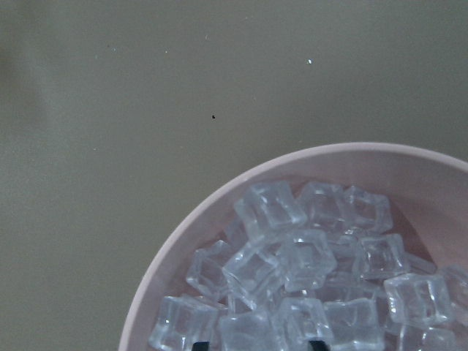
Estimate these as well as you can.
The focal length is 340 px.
Query: Width of the ice at pixel [418, 297] greater than 1.4 cm? Write 1 for yes and 0 for no.
Result: 1
